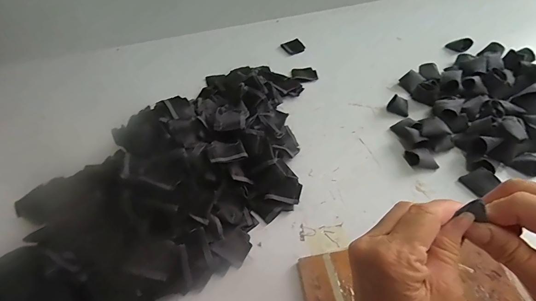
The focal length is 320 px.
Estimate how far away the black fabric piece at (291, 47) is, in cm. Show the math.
Opposite edges: (284, 51), (303, 43)
Real span: about 4.9 cm
Span in the image = sqrt((303 - 284)^2 + (51 - 43)^2) = 21 px
Distance = focal length * real span / span in the image = 320 * 4.9 / 21 = 74.7 cm
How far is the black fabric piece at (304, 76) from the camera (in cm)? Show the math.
Opposite edges: (291, 76), (317, 73)
Real span: about 5.8 cm
Span in the image = sqrt((317 - 291)^2 + (76 - 73)^2) = 26 px
Distance = focal length * real span / span in the image = 320 * 5.8 / 26 = 71.4 cm
